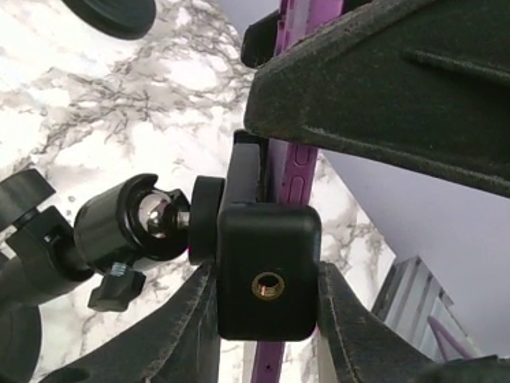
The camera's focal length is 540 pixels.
How far ahead along the tool axis is the ball joint at [146, 215] from the TCP, in centimetres?
-> 2.0 cm
Right or left: which way to slide the gripper toward the ball joint at [146, 215]?
1: right
2: left
-> 2
